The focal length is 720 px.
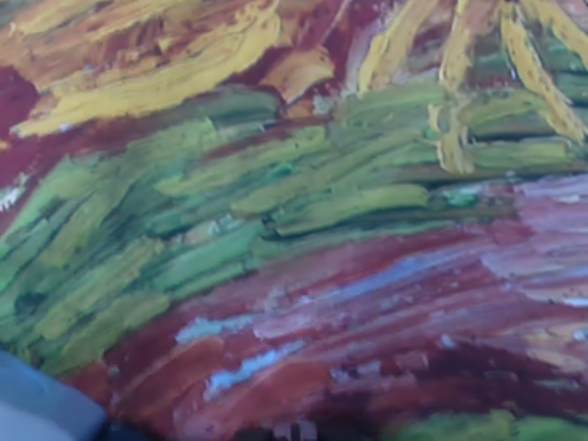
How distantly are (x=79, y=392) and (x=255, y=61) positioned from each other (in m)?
0.140

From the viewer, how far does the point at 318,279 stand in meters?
0.270

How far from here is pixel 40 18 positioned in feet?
0.886

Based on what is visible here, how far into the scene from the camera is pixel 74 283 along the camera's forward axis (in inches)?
10.70

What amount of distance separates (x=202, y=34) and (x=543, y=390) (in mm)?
184

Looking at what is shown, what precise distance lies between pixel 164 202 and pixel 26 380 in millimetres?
80

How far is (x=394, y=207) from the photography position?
0.269m

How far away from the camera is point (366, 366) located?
0.888 ft

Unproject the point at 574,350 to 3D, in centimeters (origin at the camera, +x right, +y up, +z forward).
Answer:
(10.6, -4.9, 27.0)

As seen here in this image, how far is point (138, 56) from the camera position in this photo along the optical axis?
27.0 cm

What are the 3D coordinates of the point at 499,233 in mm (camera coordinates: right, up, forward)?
(77, -5, 270)

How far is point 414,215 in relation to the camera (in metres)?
0.269

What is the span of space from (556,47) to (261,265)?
0.136 metres

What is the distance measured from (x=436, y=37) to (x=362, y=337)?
0.377ft

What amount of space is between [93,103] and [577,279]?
19.2 centimetres

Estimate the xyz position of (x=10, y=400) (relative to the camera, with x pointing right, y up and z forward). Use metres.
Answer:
(-0.091, -0.058, 0.235)

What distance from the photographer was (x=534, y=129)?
0.884ft

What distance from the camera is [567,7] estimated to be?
269 mm
